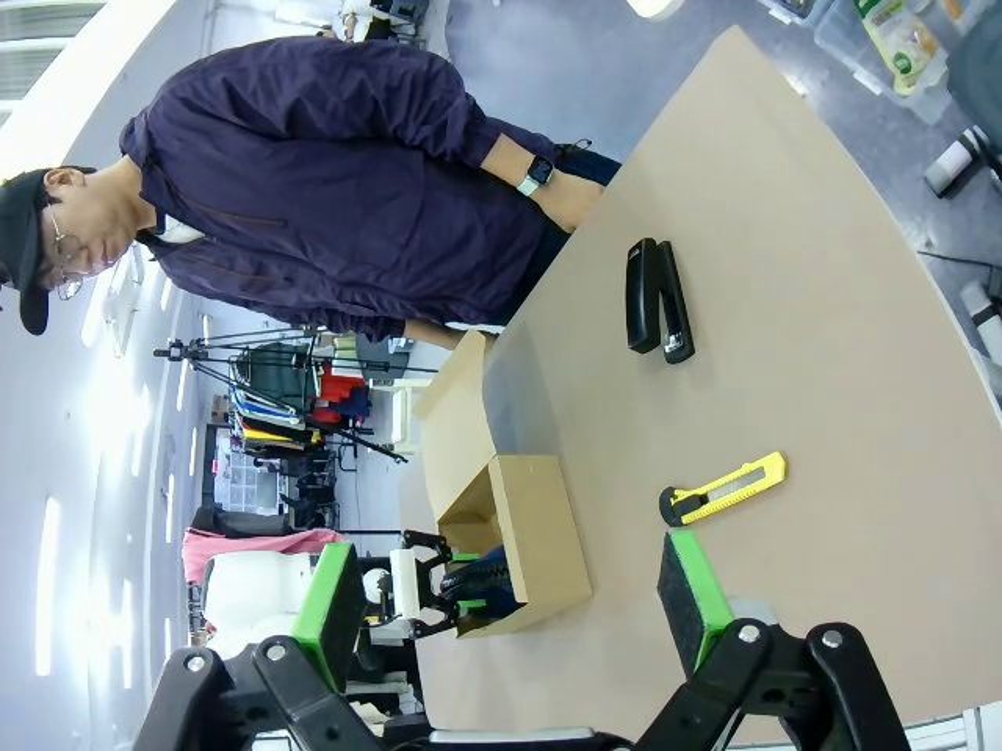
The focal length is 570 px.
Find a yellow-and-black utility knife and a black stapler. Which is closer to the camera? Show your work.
Yellow-and-black utility knife: at (724, 490), depth ≈ 44.4 cm
Black stapler: at (658, 299), depth ≈ 50.6 cm
Comparison: 44.4 < 50.6
Answer: yellow-and-black utility knife
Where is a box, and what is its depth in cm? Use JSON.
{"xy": [540, 540], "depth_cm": 62.4}
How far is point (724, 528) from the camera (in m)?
0.446
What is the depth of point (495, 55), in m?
3.226
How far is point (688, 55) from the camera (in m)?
1.699
